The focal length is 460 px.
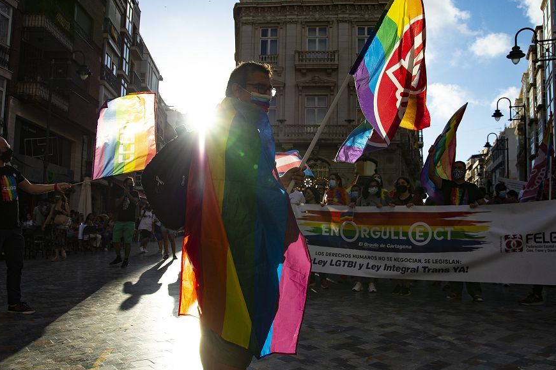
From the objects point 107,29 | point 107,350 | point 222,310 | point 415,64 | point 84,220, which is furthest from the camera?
point 107,29

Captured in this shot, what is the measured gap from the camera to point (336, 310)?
19.6ft

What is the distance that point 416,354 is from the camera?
396cm

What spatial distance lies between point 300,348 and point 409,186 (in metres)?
4.87

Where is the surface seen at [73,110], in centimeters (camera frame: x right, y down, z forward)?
(-1173, -425, 2682)

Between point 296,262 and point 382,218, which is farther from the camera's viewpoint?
point 382,218

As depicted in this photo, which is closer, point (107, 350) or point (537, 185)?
point (107, 350)

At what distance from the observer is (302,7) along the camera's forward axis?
32594mm

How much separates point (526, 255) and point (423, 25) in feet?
11.9

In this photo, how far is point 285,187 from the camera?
8.58 feet

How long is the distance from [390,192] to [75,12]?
25.5 meters

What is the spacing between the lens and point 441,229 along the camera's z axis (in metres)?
7.15

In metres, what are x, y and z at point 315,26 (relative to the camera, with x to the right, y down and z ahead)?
(2.66, -11.22, 32.77)

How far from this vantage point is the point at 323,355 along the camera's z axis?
12.8ft

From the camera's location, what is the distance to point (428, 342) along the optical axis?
4347 millimetres

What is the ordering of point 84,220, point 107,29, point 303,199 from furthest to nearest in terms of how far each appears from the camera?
point 107,29, point 84,220, point 303,199

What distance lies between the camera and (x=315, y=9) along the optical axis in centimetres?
3254

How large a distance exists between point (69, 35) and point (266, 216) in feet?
93.3

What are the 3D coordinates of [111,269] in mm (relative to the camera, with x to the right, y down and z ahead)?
(-3678, 1882, 10258)

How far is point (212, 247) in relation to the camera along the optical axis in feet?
6.93

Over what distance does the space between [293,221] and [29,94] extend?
23.1 m

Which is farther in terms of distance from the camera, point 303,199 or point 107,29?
point 107,29

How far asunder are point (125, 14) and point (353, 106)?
20.5 metres
